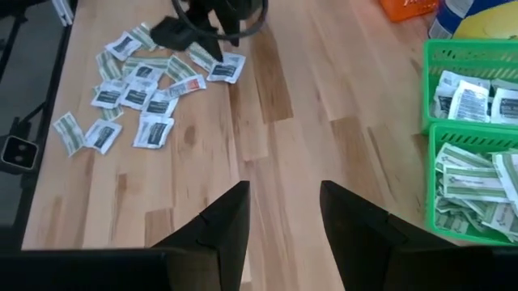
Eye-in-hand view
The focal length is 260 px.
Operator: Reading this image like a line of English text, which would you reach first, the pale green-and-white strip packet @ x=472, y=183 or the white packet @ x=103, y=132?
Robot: the white packet
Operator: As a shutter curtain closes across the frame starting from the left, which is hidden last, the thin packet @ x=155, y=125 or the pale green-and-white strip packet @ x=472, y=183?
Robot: the pale green-and-white strip packet
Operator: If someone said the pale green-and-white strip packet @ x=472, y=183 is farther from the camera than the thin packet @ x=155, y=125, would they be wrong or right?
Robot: wrong
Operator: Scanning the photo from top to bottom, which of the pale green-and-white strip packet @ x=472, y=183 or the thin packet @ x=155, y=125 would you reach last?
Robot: the pale green-and-white strip packet
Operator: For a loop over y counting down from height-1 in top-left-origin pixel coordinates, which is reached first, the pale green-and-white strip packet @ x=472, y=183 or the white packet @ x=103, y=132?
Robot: the pale green-and-white strip packet
